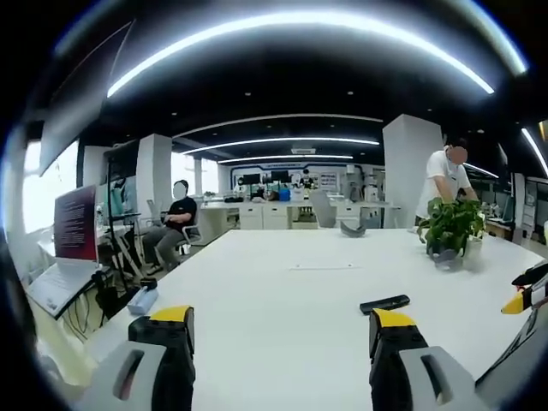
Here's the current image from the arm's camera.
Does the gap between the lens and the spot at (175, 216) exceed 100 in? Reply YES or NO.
NO
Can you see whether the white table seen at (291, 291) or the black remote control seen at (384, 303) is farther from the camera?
The white table
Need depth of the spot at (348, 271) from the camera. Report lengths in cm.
58.9 cm
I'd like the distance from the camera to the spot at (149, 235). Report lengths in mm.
1550 mm
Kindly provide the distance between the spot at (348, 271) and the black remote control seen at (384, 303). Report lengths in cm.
22.0 cm
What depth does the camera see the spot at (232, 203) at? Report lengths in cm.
275.8 cm
